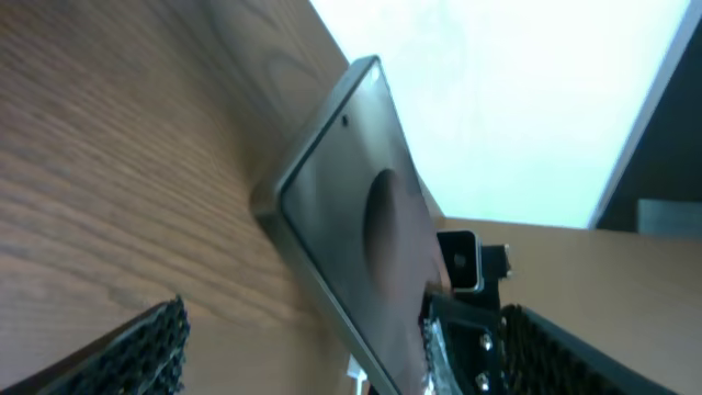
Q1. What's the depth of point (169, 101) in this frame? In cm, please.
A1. 26.7 centimeters.

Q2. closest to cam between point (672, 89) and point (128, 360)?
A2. Point (128, 360).

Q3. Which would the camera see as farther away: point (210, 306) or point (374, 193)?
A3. Point (210, 306).

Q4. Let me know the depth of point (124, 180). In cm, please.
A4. 24.3 centimeters.

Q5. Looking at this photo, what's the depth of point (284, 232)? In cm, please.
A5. 7.7 centimeters.

